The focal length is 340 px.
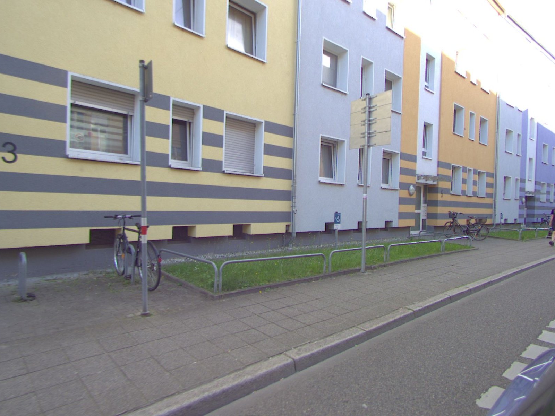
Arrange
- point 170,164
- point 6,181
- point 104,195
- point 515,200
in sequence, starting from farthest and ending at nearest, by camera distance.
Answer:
point 515,200 → point 170,164 → point 104,195 → point 6,181

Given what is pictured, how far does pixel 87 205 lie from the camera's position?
5.71m

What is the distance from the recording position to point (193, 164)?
7.53 m

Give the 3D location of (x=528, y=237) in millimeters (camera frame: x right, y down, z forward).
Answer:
(11012, 1243, 16065)

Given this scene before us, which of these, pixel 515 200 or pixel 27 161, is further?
pixel 515 200

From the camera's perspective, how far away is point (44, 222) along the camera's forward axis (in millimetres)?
5229

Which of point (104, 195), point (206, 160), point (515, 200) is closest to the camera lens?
point (104, 195)

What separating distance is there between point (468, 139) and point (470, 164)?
120 cm

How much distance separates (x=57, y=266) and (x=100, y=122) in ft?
8.42

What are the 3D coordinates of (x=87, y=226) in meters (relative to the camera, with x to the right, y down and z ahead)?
(-3.29, 0.31, 5.72)

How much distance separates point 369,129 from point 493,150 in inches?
648

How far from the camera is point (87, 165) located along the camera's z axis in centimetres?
570

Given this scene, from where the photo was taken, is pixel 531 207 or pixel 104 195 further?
pixel 531 207

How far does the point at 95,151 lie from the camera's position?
607cm

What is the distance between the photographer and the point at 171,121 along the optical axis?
6.78m

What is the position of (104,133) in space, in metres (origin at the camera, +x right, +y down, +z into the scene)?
(-3.29, -1.35, 6.29)

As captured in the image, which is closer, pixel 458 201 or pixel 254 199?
pixel 254 199

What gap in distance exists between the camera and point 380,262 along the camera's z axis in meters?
7.88

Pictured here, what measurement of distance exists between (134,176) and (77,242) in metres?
1.50

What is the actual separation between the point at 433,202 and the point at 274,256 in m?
10.7

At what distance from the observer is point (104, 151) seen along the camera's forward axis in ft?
20.3

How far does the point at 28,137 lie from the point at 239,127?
180 inches

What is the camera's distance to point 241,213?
26.9ft
